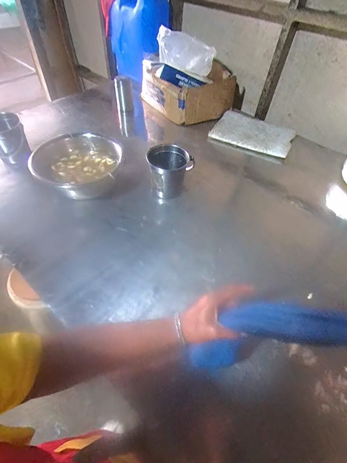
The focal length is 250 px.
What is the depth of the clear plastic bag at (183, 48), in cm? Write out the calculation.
Opposite edges: (156, 38), (212, 63)
True span ≈ 26.5 cm
Span in the image = √((212 − 156)² + (63 − 38)²) = 61 px
Depth = focal length × true span / span in the image = 250 × 26.5 / 61 = 108.6 cm
